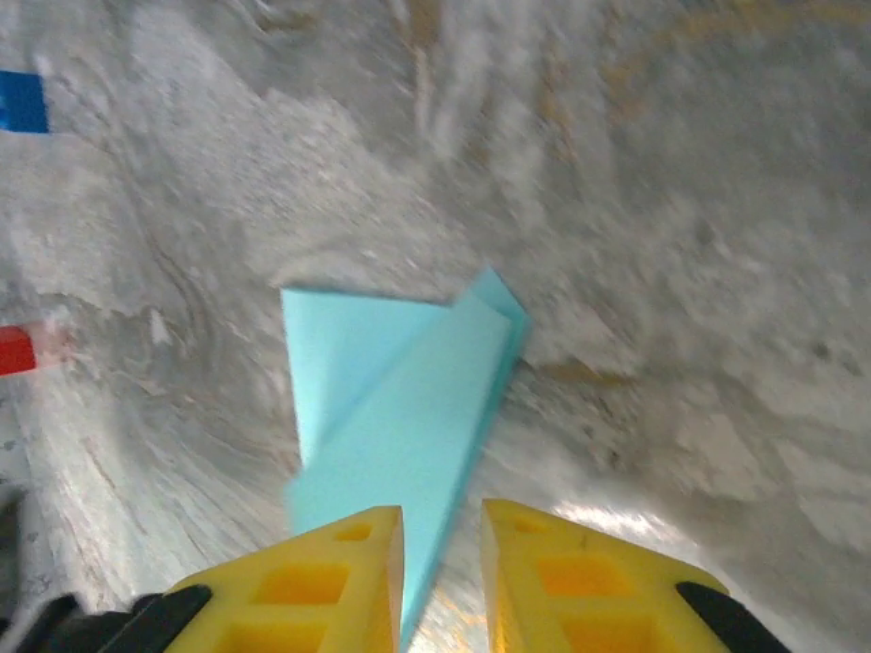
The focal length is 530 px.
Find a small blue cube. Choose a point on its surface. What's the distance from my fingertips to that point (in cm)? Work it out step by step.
Where the fingertips would meet: pixel (443, 528), depth ≈ 9.3 cm
Small blue cube: pixel (22, 98), depth ≈ 29.6 cm
Ahead = object depth − fingertip depth = 29.6 − 9.3 = 20.3 cm
Right of the fingertips ≈ -23.4 cm
Down from the fingertips ≈ -16.4 cm
Distance = √(ahead² + right² + down²) = √(20.3² + (-23.4)² + (-16.4)²) = 35.1 cm
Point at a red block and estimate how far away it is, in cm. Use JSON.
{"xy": [17, 346], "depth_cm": 46.5}
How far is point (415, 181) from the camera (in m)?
0.120
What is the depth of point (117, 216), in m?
0.258
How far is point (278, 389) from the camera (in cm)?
18.1
